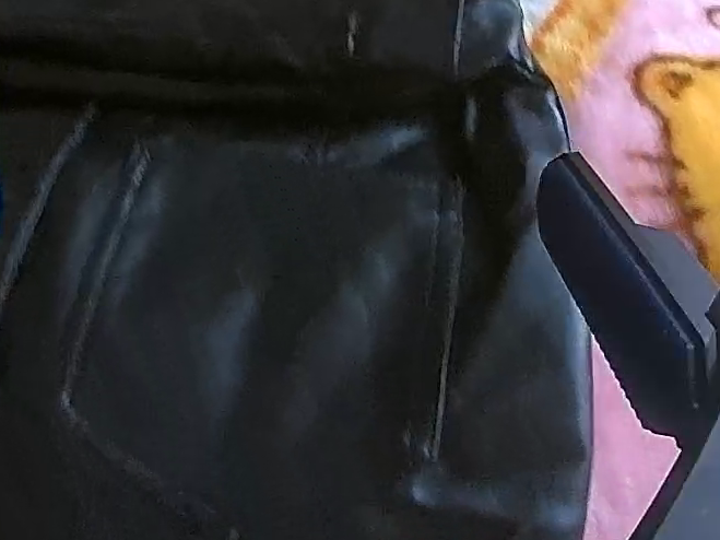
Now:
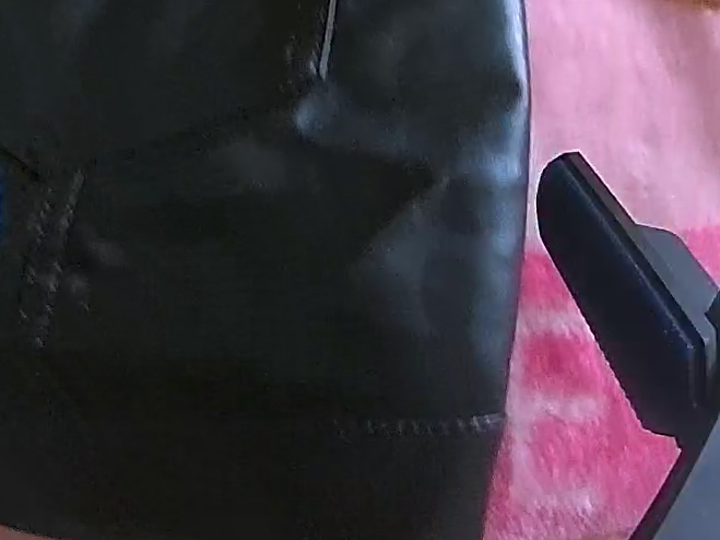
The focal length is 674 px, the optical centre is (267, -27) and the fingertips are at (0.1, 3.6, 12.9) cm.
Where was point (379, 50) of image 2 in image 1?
[477, 433]
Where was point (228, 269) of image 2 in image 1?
out of view
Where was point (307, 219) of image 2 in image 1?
out of view
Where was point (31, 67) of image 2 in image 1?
[180, 439]
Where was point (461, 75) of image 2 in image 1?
[540, 449]
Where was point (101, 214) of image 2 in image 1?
out of view
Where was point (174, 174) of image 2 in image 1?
[312, 532]
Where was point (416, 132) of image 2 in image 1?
[504, 494]
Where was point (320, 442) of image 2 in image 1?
out of view
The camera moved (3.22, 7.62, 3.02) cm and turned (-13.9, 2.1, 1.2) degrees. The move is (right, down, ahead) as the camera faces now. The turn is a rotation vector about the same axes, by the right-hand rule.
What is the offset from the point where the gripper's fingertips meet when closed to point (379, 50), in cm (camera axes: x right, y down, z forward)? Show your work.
In image 1: (477, 433)
Lens distortion: too large to triangulate
Estimated depth ≈ 16.3 cm
Right of the camera = (x - centre x) · depth / focal length = (379 - 267) · 16.3 / 674 = 2.7 cm
Down from the camera = (y - centre y) · depth / focal length = (50 - (-27)) · 16.3 / 674 = 1.9 cm
From the fingertips = (right, down, depth) - fingertips = (2.7, 1.9, 16.3) - (0.1, 3.6, 12.9) = (2.6, -1.7, 3.4) cm
Between the fingers? no
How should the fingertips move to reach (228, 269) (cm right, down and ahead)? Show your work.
In image 1: out of view, so can't triangulate
Estimated depth ≈ 13.5 cm
Right of the camera ≈ -0.8 cm
Down from the camera ≈ 6.4 cm
From the fingertips = (right, down, depth) - fingertips = (-0.8, 6.4, 13.5) - (0.1, 3.6, 12.9) = (-0.9, 2.8, 0.6) cm
Between the fingers? no
